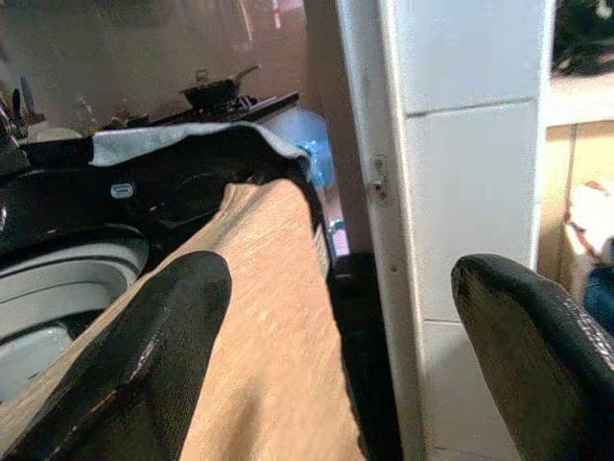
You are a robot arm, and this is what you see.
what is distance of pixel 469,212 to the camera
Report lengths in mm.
It's about 411 mm away.
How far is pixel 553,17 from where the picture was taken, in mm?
The camera is 310 mm from pixel 553,17.
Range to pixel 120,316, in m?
0.073 m from the camera.
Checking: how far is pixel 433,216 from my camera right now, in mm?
I'd say 426 mm.
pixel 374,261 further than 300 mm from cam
yes
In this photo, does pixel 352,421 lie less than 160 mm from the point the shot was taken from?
no
